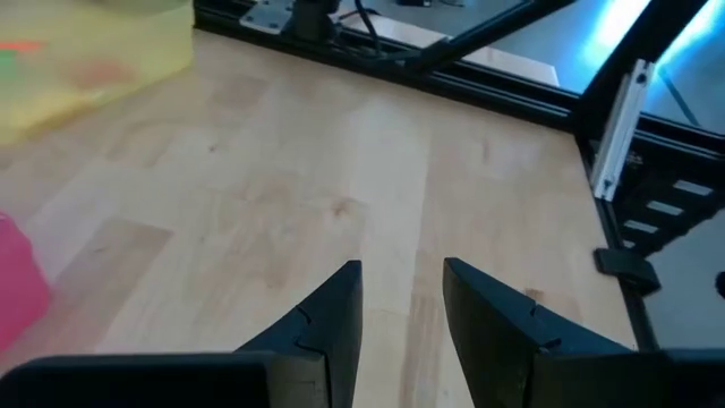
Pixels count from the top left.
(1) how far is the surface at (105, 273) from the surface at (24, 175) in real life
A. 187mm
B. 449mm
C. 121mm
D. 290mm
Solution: C
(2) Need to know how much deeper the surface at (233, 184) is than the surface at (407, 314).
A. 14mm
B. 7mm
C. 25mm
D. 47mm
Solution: D
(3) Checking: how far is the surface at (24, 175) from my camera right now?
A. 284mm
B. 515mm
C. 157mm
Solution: A
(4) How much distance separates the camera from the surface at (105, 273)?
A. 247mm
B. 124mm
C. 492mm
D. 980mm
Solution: A
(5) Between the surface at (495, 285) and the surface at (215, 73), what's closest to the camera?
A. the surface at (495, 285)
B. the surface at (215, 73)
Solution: A
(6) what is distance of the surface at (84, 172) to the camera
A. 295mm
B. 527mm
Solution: A
